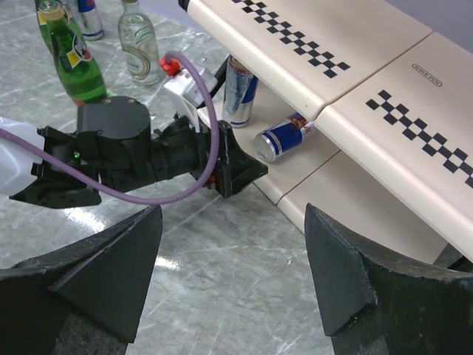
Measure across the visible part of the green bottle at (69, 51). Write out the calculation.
Actual size ≈ 5.4 cm
Endpoints: (54, 59), (85, 44)
Size in the image = sqrt((85 - 54)^2 + (59 - 44)^2) = 34 px
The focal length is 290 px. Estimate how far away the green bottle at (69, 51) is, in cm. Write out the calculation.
Depth = focal length * actual size / size in the image = 290 * 5.4 / 34 = 46.1 cm
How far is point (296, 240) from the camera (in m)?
0.466
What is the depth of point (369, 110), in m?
0.307
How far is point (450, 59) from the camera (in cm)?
37.0
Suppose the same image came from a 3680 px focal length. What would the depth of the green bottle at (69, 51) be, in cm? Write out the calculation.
Depth = focal length * actual size / size in the image = 3680 * 5.4 / 34 = 584.5 cm
